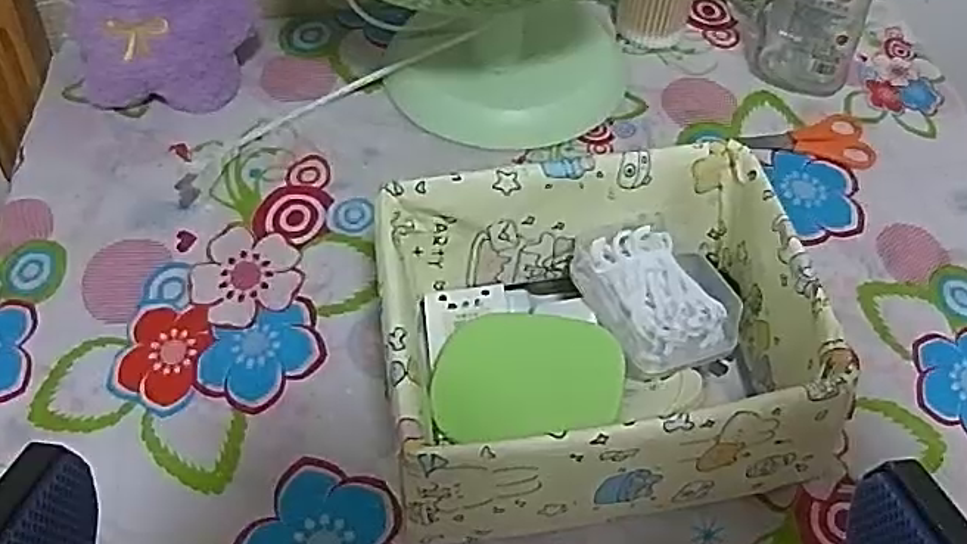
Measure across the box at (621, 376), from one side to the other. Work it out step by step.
Physical span ~ 17.6 cm
Edges: (593, 157), (639, 513)
Apparent span = sqrt((639 - 593)**2 + (513 - 157)**2) = 359 px
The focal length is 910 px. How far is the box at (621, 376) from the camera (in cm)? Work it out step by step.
Distance = focal length * physical span / apparent span = 910 * 17.6 / 359 = 44.6 cm
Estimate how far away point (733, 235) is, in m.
0.470
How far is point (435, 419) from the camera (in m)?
0.417
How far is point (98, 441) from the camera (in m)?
0.441
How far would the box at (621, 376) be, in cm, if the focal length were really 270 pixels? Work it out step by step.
Distance = focal length * physical span / apparent span = 270 * 17.6 / 359 = 13.2 cm
